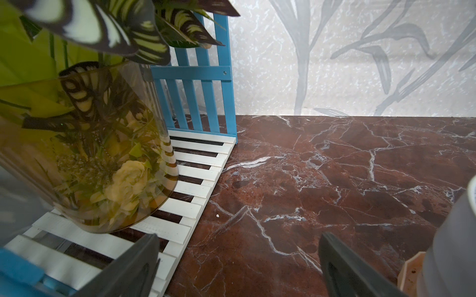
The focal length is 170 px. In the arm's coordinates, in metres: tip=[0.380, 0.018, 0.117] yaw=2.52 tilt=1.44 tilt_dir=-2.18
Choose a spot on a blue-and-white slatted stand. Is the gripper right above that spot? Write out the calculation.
Blue-and-white slatted stand: at (192, 188)
Going straight down, the gripper lands: below the picture
Error right in the picture: about -0.071 m
Error up in the picture: about 0.121 m
Picture right, in the arm's axes = (cos(yaw), sin(yaw)) = (cos(2.52), sin(2.52)) = (-0.813, 0.582)
Picture up, in the arm's axes = (-sin(yaw), cos(yaw)) = (-0.582, -0.813)
Move = error right * picture right + error up * picture up = -0.071 * (-0.813, 0.582) + 0.121 * (-0.582, -0.813) = (-0.013, -0.140) m
New position = tip + move = (0.380, 0.018) + (-0.013, -0.140) = (0.367, -0.122) m
Length of the move = sqrt((-0.013)^2 + (-0.140)^2) = 0.141 m
Lined up (within 0.02 m)? 0.141 >= 0.02, so no
